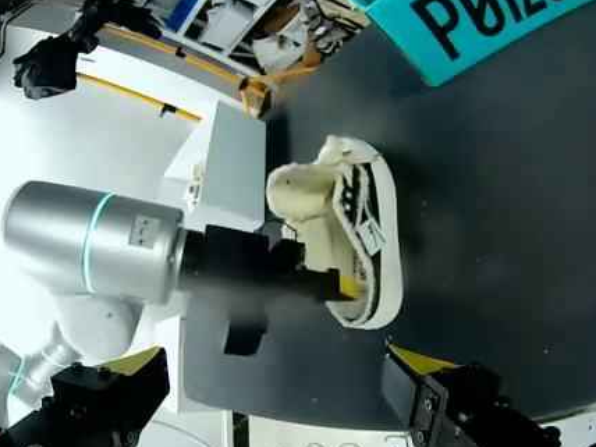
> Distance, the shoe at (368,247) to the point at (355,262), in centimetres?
Just about 4 cm.
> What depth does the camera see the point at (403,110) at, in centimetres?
About 39 cm from the camera.
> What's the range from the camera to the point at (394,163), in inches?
Somewhere near 15 in.
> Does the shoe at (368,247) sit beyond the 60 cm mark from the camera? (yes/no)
no
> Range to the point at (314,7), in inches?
The camera is 66 in from the point at (314,7).
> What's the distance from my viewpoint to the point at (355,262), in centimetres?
The camera is 34 cm from the point at (355,262).
